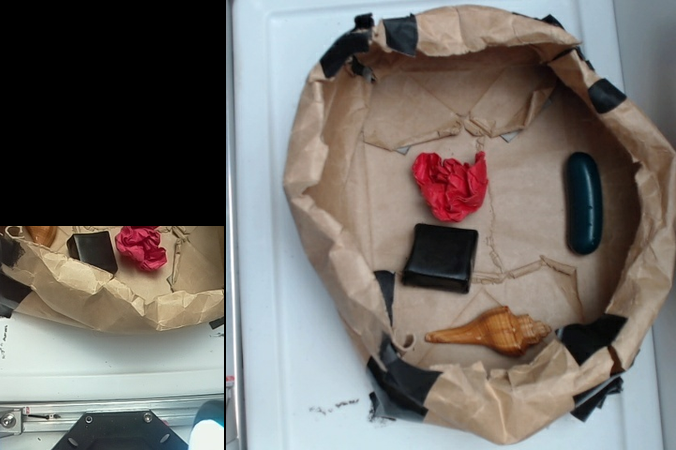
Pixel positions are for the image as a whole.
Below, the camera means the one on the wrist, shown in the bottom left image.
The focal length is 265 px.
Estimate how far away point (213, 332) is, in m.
0.285
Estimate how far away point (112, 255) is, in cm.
27.5
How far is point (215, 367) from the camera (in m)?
0.282
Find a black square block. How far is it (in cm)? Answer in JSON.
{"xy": [94, 247], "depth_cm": 27.2}
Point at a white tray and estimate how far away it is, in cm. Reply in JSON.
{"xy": [113, 360], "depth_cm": 28.4}
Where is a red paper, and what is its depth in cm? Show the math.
Position in the image: (142, 242)
Endpoints: (117, 249), (160, 241)
Apparent span = sqrt((160 - 117)^2 + (249 - 241)^2) = 44 px
Physical span ≈ 4.4 cm
Depth = focal length * physical span / apparent span = 265 * 4.4 / 44 = 26.5 cm
